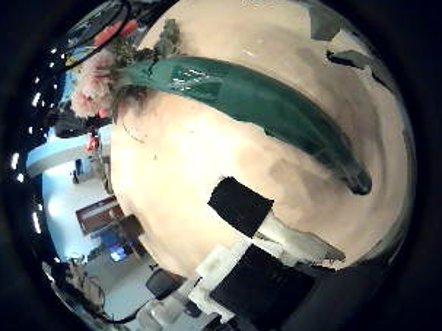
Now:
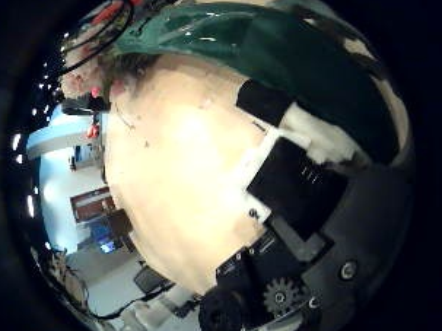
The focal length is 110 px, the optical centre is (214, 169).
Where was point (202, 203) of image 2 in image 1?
[204, 198]
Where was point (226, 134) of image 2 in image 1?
[215, 149]
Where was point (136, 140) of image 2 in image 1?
[145, 154]
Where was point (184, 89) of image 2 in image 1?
[183, 115]
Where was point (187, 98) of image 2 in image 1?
[186, 123]
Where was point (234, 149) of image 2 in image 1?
[221, 159]
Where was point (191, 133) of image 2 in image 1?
[192, 149]
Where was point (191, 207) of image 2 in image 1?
[196, 203]
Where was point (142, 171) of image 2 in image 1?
[153, 179]
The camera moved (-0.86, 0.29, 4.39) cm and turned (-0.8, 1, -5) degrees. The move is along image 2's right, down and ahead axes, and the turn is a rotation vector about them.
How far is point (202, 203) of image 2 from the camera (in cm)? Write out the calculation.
In image 1: (204, 198)
Lens distortion: small
Without the rotation = (204, 198) rotated by (0.8, -1, 5) degrees = (200, 195)
Disparity in y = 195 - 203 = -8 px, too small to triangulate
Estimated depth ~ 11.6 cm
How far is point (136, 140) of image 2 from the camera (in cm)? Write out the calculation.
In image 1: (145, 154)
Lens distortion: too large to triangulate
Estimated depth ~ 17.8 cm
